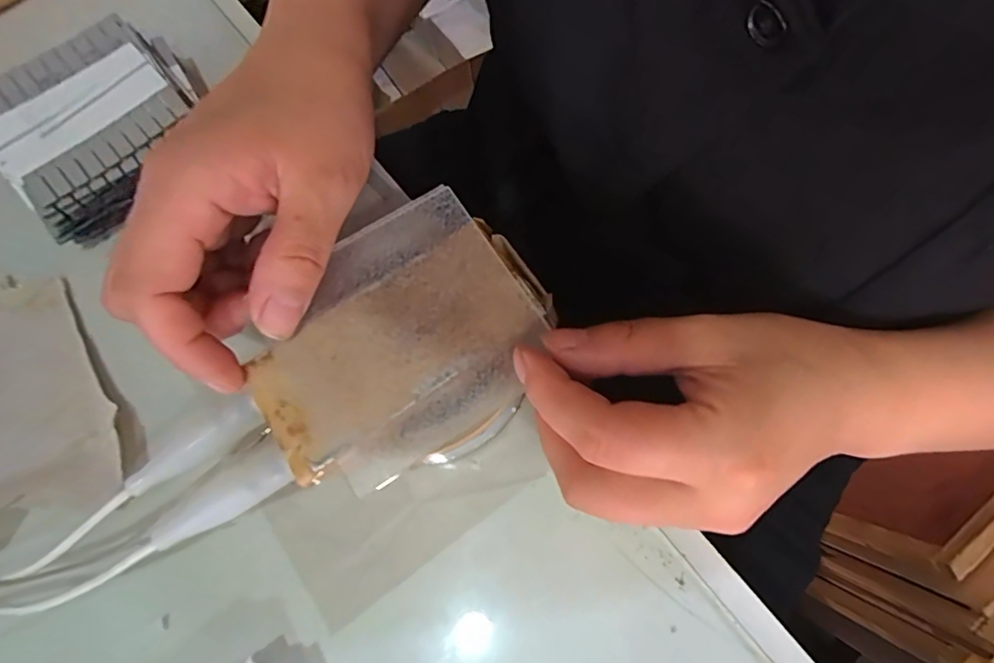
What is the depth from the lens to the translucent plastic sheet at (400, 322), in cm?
19.3
